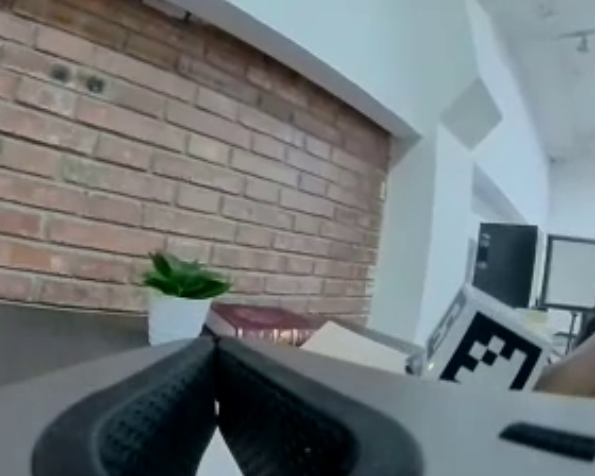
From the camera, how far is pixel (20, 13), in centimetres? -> 35.9
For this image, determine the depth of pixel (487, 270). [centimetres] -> 188.1
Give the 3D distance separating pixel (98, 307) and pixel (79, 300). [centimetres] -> 4.1
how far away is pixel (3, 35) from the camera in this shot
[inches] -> 13.7
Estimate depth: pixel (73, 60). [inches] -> 17.9
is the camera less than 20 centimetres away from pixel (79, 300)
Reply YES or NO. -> NO
